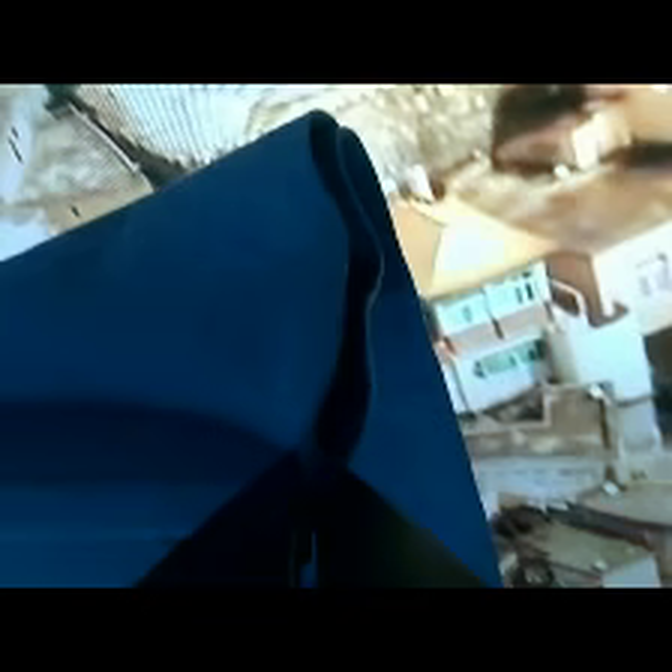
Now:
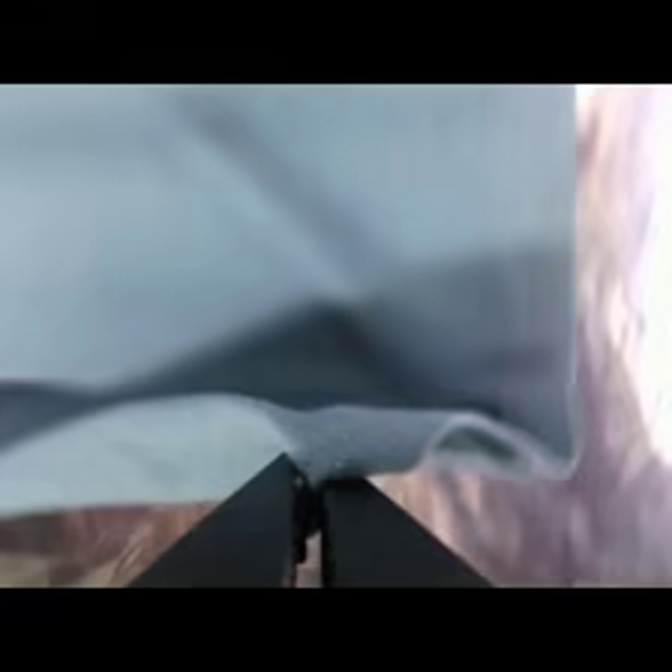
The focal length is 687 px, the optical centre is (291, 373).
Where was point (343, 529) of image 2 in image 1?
on the gripper
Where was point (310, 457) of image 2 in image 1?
on the gripper
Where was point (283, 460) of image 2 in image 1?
on the gripper
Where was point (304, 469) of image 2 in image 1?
on the gripper
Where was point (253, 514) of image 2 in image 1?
on the gripper
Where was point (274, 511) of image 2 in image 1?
on the gripper
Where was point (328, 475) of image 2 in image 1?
on the gripper
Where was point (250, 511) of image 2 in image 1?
on the gripper
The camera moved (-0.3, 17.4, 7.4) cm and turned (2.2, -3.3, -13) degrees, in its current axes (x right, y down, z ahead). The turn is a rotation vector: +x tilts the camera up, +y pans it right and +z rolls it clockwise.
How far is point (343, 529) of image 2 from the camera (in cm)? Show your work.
In image 1: it moves with the camera, so can't triangulate
Depth: about 11.9 cm
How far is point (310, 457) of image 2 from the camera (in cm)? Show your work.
In image 1: it moves with the camera, so can't triangulate
Depth: about 15.7 cm
